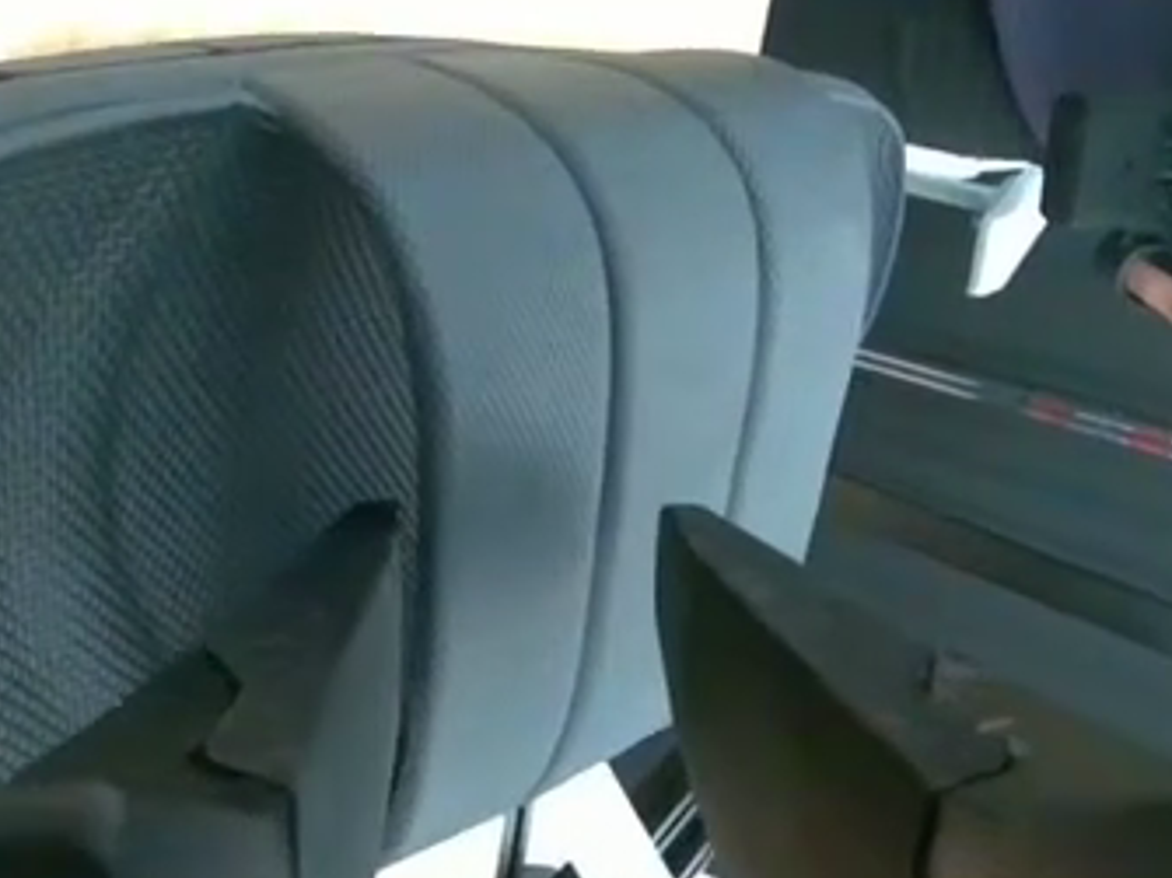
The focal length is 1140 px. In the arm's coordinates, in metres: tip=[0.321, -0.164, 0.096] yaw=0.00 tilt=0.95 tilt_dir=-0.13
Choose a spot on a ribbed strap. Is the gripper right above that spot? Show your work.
Ribbed strap: pixel (606, 327)
Going straight down, the gripper lands at: (522, 555)
Error right in the image ~ 0.014 m
Error up in the image ~ 0.019 m
Image right, in the arm's axes = (cos(yaw), sin(yaw)) = (cos(0.00), sin(0.00)) = (1.000, 0.000)
Image up, in the arm's axes = (-sin(yaw), cos(yaw)) = (0.000, 1.000)
Move = error right * image right + error up * image up = 0.014 * (1.000, 0.000) + 0.019 * (0.000, 1.000) = (0.014, 0.019) m
Goal = tip + move = (0.321, -0.164) + (0.014, 0.019) = (0.335, -0.145) m
Length of the move = sqrt(0.014**2 + 0.019**2) = 0.024 m
Lined up (within 0.02 m)? 0.024 >= 0.02, so no
